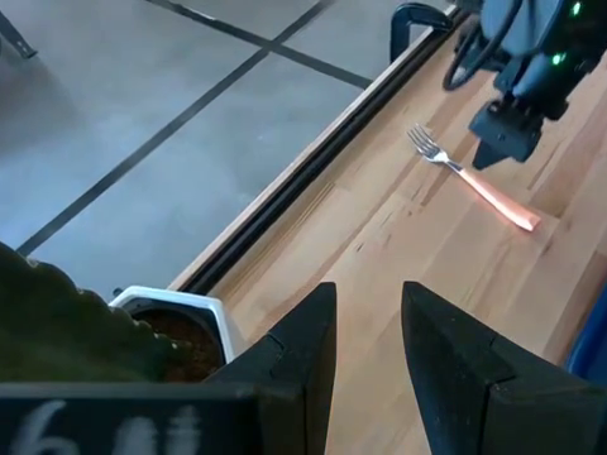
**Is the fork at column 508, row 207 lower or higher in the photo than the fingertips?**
Higher.

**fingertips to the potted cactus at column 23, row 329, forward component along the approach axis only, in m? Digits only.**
0.044

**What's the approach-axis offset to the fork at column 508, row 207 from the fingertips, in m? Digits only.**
0.357

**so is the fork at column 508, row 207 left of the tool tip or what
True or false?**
False.

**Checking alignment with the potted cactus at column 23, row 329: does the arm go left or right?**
left

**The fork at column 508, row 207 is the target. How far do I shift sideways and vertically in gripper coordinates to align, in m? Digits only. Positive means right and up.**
(0.188, -0.081)

